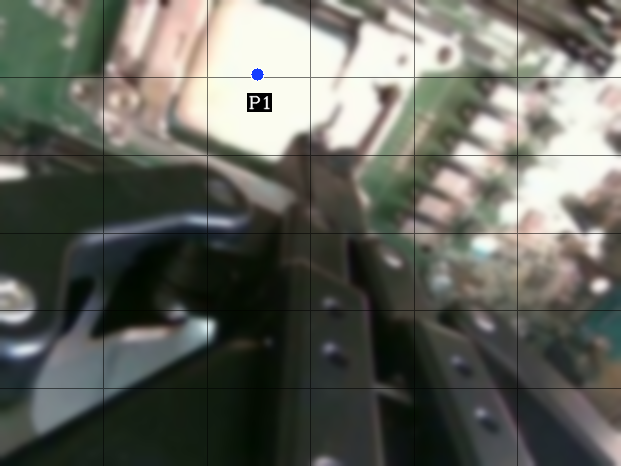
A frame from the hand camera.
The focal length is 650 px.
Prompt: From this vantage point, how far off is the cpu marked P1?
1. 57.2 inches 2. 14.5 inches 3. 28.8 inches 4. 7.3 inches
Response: 4

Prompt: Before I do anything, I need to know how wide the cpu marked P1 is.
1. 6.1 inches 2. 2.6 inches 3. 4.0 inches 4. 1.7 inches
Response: 4

